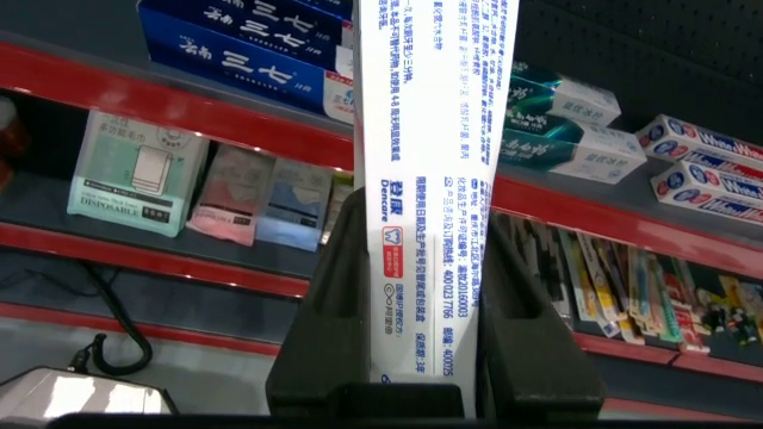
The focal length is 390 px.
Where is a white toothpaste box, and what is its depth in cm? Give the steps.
Pixel: (693, 186)
Edges: (704, 211), (714, 169)
Size in pixels = √((714 − 704)² + (211 − 169)²) = 43 px
Real size ≈ 5.2 cm
Distance = focal length × real size / size in pixels = 390 × 5.2 / 43 = 47.2 cm
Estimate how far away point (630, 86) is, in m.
0.64
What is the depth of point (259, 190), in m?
0.75
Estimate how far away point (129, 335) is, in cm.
99.9
